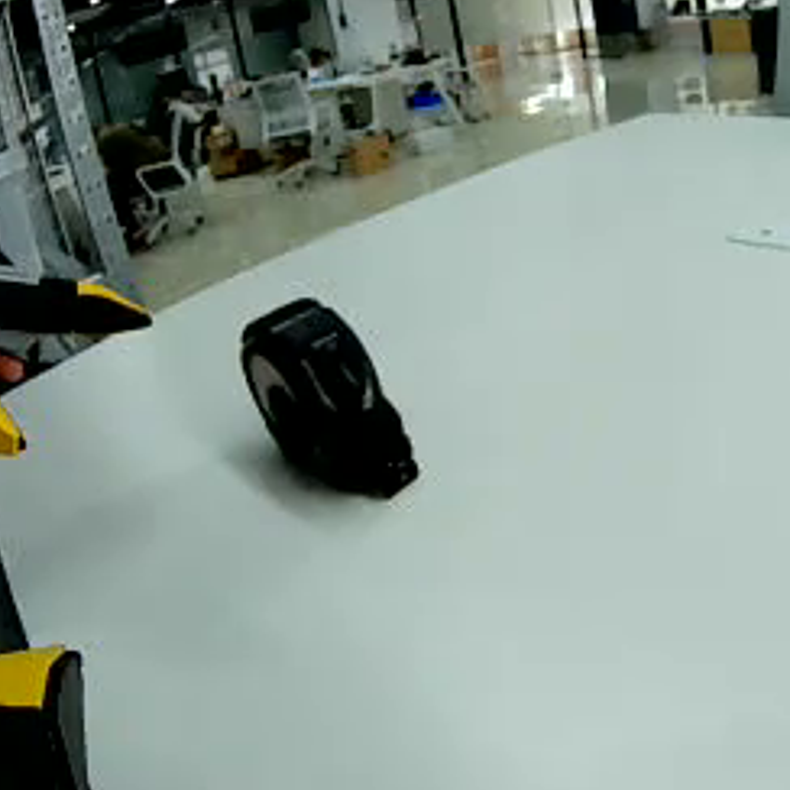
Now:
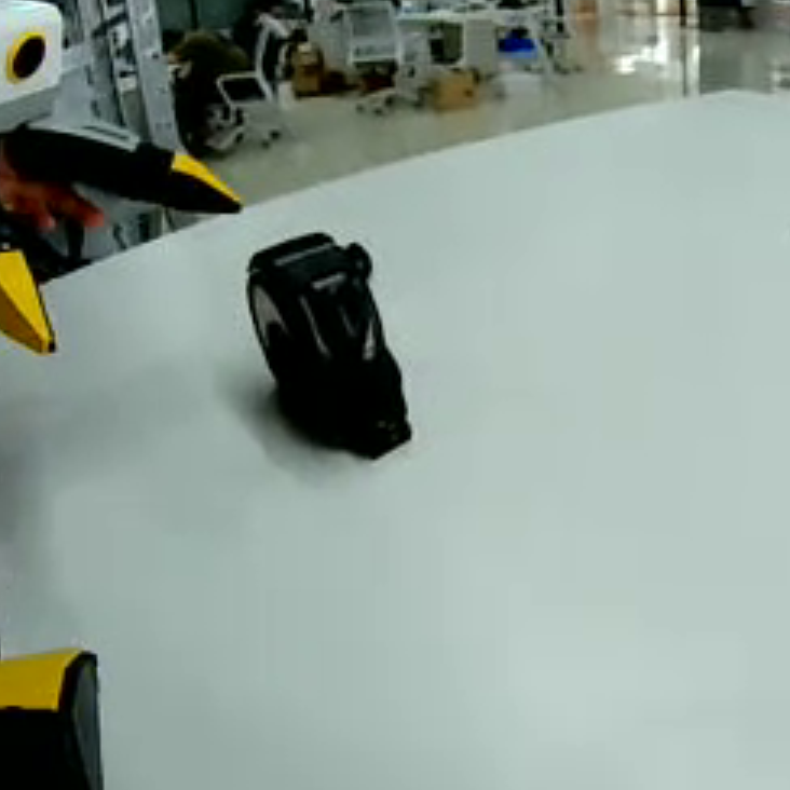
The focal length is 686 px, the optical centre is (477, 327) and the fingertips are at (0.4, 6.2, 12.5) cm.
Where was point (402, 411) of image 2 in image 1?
[407, 451]
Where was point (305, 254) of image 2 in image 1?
[297, 318]
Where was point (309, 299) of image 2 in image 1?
[309, 359]
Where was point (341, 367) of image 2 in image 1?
[345, 418]
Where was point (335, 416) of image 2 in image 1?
[347, 463]
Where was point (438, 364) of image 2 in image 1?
[427, 408]
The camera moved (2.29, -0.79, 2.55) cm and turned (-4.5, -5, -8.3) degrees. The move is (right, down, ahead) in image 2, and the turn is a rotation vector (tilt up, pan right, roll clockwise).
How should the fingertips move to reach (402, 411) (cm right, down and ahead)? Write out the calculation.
Same point in image 1: (407, 451)
Lens distortion: small
Without the rotation = (407, 451) rotated by (4.5, 5, 8.3) degrees = (454, 389)
Disparity in x = 454 − 402 = 52 px
Pixels from centre = 454 − 477 = -23 px
Depth = (focal length × move right − pixels from centre × move ahead) ÷ disparity = (686 × 2.29 − (-23) × 2.55) ÷ 52 = (1570.94 − (-58.65)) ÷ 52 = 1629.59 ÷ 52 = 31.3 cm
Right of the camera = (x − centre x) × depth ÷ focal length = (402 − 477) × 31.3 ÷ 686 = -3.4 cm
Down from the camera = (y − centre y) × depth ÷ focal length = (411 − 327) × 31.3 ÷ 686 = 3.8 cm
From the fingertips = (right, down, depth) − fingertips = (-3.4, 3.8, 31.3) − (0.4, 6.2, 12.5) = (-3.8, -2.4, 18.8) cm
If I closed now, would that point be between the fingertips? no
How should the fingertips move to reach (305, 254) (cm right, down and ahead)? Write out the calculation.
Same point in image 1: (297, 318)
Lens distortion: small
Without the rotation = (297, 318) rotated by (4.5, 5, 8.3) degrees = (366, 243)
Disparity in x = 366 − 305 = 61 px
Pixels from centre = 366 − 477 = -111 px
Depth = (focal length × move right − pixels from centre × move ahead) ÷ disparity = (686 × 2.29 − (-111) × 2.55) ÷ 61 = (1570.94 − (-283.05)) ÷ 61 = 1853.99 ÷ 61 = 30.4 cm
Right of the camera ≈ -7.8 cm
Down from the camera ≈ -3.3 cm
From the fingertips = (right, down, depth) − fingertips = (-7.8, -3.3, 30.4) − (0.4, 6.2, 12.5) = (-8.2, -9.5, 17.9) cm
If I closed now, would that point be between the fingertips? no
